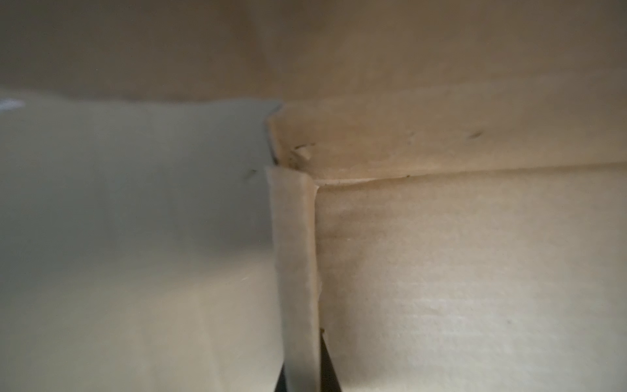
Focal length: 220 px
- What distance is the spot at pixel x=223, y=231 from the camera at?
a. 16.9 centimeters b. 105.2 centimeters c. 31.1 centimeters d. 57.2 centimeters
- a
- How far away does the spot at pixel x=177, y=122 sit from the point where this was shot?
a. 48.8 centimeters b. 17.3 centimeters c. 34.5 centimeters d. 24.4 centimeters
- b
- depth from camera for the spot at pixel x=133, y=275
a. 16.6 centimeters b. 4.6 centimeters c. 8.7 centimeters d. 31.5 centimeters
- a
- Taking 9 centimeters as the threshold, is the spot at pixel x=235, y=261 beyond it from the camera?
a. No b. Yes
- b
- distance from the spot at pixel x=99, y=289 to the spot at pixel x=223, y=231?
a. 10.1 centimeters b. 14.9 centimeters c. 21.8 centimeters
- a
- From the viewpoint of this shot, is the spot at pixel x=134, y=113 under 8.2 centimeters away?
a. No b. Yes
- a
